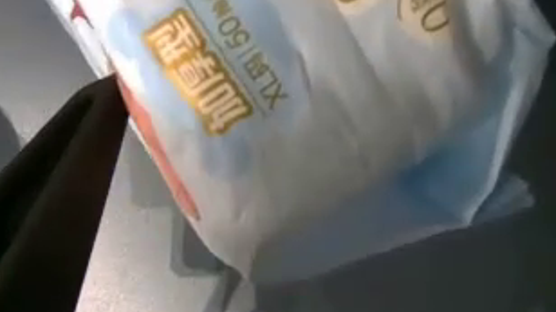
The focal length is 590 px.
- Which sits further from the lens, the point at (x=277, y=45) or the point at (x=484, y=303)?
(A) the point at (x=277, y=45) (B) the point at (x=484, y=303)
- (B) the point at (x=484, y=303)
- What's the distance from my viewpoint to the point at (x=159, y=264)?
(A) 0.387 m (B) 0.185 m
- (B) 0.185 m
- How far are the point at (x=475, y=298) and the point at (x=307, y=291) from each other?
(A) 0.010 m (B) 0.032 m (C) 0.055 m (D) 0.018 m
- (C) 0.055 m
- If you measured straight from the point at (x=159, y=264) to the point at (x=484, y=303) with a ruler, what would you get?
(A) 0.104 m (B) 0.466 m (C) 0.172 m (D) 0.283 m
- (A) 0.104 m
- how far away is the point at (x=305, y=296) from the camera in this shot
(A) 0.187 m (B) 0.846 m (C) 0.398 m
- (A) 0.187 m
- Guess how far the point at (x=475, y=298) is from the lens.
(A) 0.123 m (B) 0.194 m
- (B) 0.194 m
